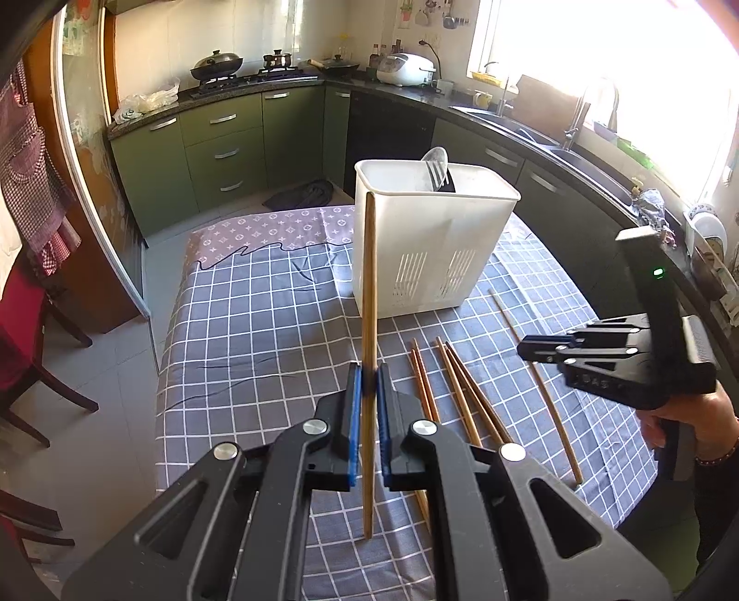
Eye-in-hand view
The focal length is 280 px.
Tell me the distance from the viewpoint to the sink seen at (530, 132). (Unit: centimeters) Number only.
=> 92.6
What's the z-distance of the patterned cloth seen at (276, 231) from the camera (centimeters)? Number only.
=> 40.0
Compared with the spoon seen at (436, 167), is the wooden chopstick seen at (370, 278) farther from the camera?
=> No.
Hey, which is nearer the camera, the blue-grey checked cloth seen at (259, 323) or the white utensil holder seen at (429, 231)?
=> white utensil holder
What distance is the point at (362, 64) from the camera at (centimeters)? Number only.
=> 145.6
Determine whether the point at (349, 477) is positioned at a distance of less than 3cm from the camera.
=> No.
